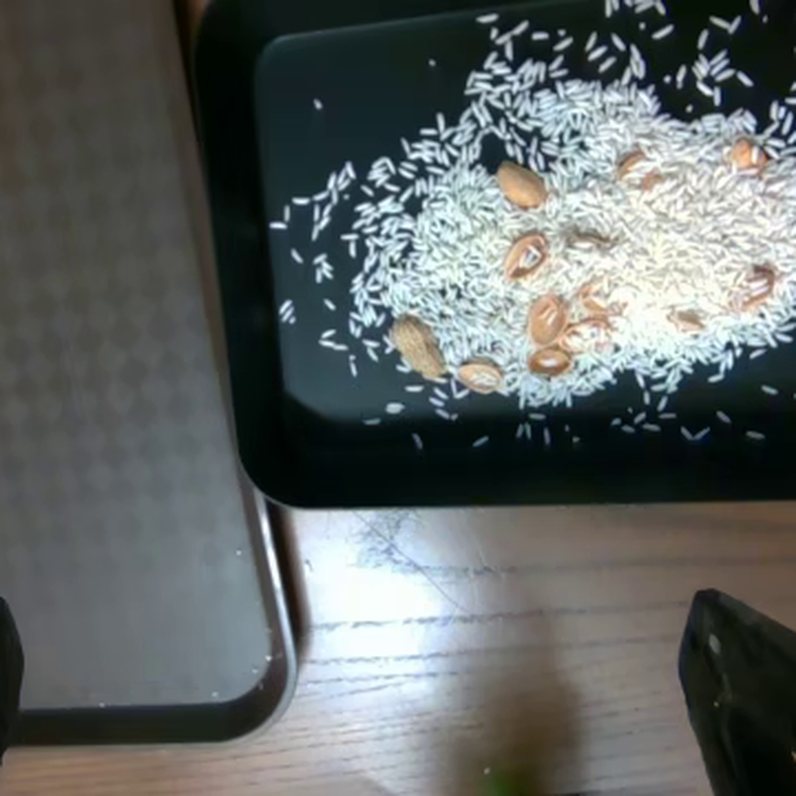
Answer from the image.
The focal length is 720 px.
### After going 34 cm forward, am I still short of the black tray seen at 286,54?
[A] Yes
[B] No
[B] No

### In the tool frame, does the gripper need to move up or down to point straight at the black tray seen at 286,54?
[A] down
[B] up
[B] up

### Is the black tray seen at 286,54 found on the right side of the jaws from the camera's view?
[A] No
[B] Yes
[A] No

